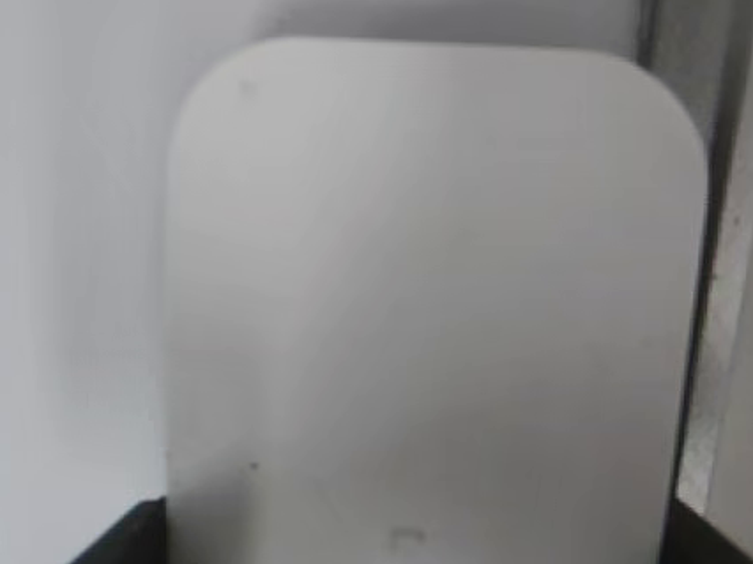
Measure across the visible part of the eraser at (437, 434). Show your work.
Physical size ~ 5.8 cm
Endpoints: (168, 434), (674, 434)
Size in pixels = 674 - 168 = 506 px
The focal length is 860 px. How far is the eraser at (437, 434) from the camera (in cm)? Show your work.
Depth = focal length * physical size / size in pixels = 860 * 5.8 / 506 = 9.9 cm
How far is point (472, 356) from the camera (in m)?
0.10
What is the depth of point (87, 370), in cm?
14.0
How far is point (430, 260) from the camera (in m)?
0.10
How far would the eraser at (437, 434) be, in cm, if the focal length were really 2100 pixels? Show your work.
Depth = focal length * physical size / size in pixels = 2100 * 5.8 / 506 = 24.1 cm
